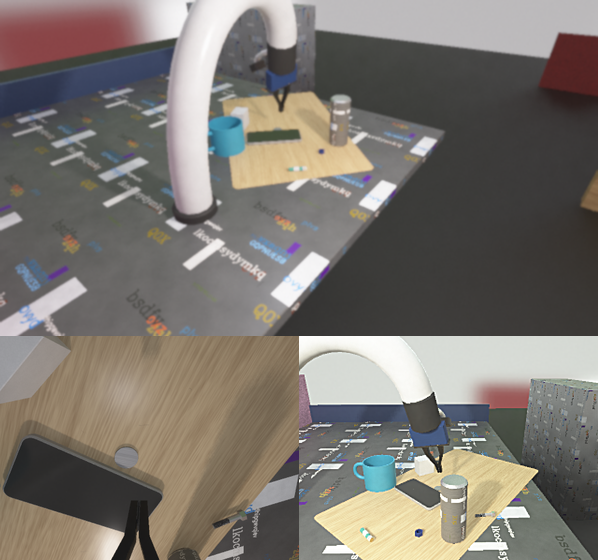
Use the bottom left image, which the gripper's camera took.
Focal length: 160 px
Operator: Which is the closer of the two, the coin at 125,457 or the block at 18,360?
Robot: the block
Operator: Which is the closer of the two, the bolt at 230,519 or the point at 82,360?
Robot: the point at 82,360
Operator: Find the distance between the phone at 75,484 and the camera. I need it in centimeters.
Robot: Roughly 17.4 cm from the viewpoint.
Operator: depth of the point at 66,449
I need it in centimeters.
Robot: 16.0 cm, roughly.
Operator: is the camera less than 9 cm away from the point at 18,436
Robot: No
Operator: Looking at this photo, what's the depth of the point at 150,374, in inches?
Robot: It's 6.0 in away.
